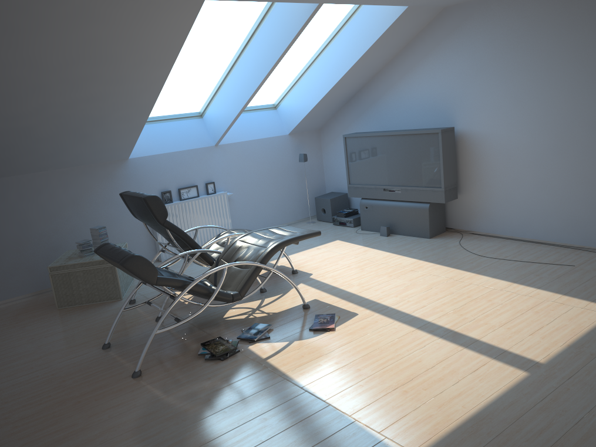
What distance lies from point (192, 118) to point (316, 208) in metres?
2.52

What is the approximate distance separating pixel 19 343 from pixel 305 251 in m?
3.54

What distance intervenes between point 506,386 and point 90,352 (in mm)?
3460

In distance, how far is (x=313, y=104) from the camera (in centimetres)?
796

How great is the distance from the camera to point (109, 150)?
6.63m

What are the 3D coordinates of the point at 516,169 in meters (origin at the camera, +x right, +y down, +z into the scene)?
(2.64, -0.66, 6.30)

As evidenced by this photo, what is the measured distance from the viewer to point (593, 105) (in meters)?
5.45

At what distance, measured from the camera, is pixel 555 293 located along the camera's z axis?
4757 mm

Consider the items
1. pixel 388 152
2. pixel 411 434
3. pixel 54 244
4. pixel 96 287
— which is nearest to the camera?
pixel 411 434

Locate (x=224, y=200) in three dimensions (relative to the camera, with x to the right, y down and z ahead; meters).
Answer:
(-1.12, -0.35, 7.90)

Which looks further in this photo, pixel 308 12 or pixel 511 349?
pixel 308 12

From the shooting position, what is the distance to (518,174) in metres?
6.29

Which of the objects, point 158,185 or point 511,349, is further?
point 158,185

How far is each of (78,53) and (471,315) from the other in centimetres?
415

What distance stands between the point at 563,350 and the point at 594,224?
8.35ft

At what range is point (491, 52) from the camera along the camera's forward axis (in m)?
6.23

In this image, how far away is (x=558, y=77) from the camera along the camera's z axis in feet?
18.6

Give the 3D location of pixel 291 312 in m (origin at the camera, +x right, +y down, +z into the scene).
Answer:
(-0.06, 0.86, 5.04)

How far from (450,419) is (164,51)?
4.14 metres

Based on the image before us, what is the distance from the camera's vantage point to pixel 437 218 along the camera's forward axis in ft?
23.2

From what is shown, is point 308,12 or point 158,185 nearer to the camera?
point 308,12

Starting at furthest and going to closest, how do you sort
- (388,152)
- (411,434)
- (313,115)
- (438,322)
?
(313,115) → (388,152) → (438,322) → (411,434)

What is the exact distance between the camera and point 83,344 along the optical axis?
4.86 metres
